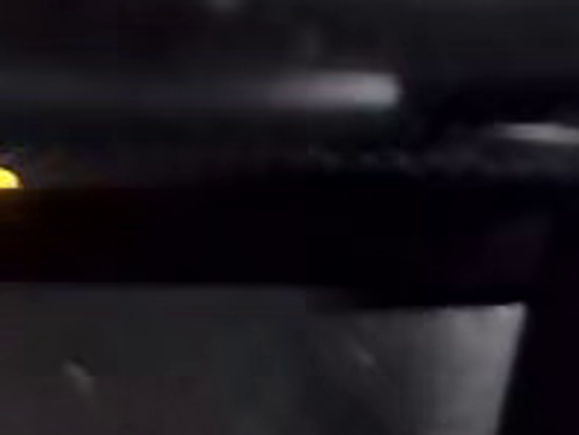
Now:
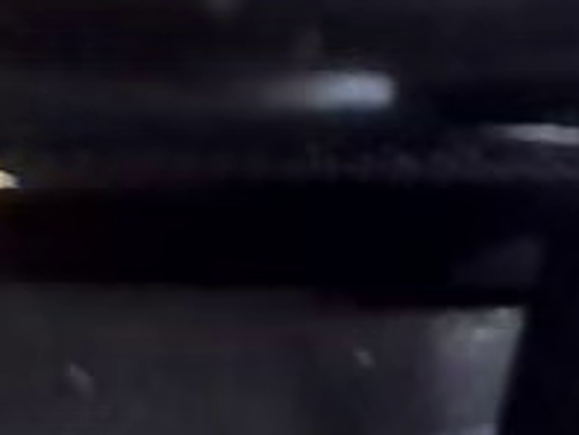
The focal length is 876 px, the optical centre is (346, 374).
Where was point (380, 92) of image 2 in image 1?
on the gripper
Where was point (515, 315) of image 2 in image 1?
on the gripper
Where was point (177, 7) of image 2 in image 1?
on the gripper
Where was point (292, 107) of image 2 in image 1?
on the gripper
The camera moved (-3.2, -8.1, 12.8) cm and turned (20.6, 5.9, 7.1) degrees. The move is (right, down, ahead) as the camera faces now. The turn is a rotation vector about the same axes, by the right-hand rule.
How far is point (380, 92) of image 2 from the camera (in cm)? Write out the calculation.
Same point in image 1: it moves with the camera, so can't triangulate
Depth ~ 5.1 cm
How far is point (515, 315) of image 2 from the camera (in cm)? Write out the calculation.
Same point in image 1: it moves with the camera, so can't triangulate
Depth ~ 7.7 cm
